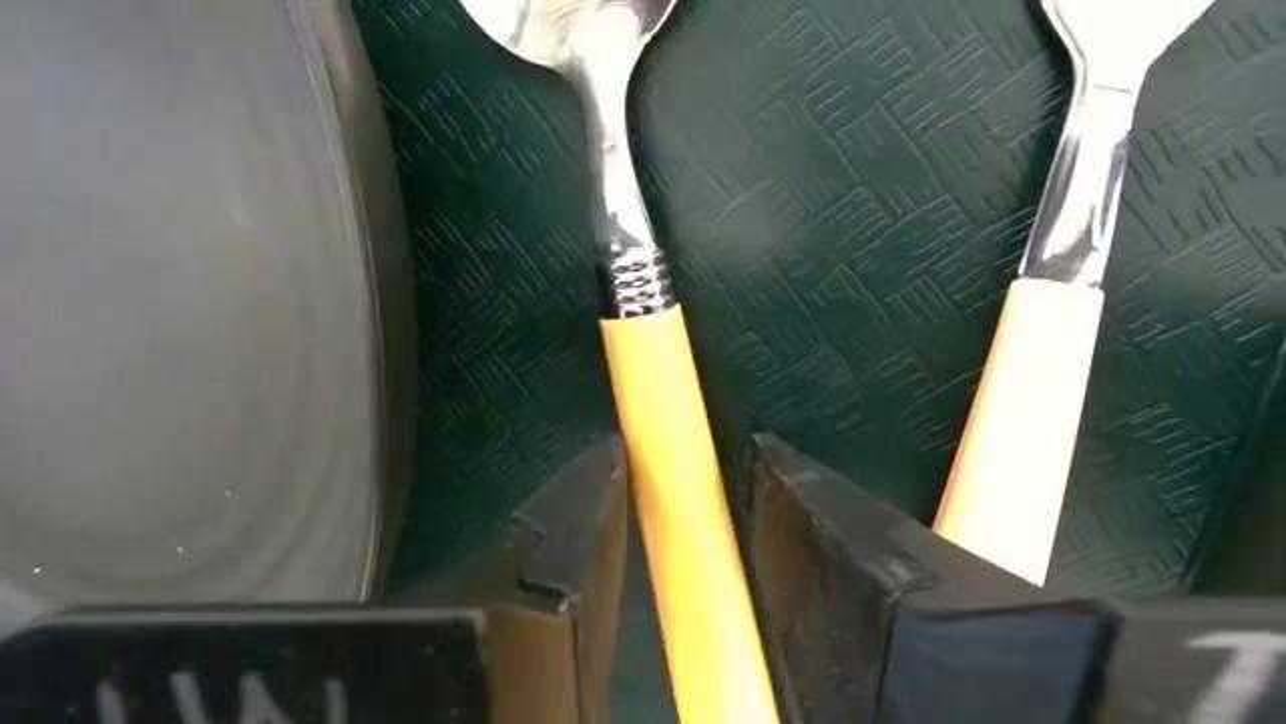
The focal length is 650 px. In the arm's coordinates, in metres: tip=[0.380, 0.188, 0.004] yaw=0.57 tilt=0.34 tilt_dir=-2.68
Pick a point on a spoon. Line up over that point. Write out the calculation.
Spoon: pixel (648, 383)
Spot straight below the gripper: (704, 472)
Offset right in the image ≈ -0.008 m
Offset up in the image ≈ 0.017 m
Image right, in the arm's axes = (cos(yaw), sin(yaw)) = (cos(0.57), sin(0.57)) = (0.842, 0.540)
Image up, in the arm's axes = (-sin(yaw), cos(yaw)) = (-0.540, 0.842)
Move = offset right × image right + offset up × image up = -0.008 × (0.842, 0.540) + 0.017 × (-0.540, 0.842) = (-0.016, 0.010) m
Target = tip + move = (0.380, 0.188) + (-0.016, 0.010) = (0.364, 0.198) m
Length of the move = √((-0.016)² + 0.010²) = 0.019 m
Lined up to begin with (within 0.02 m)? 0.019 < 0.02, so yes
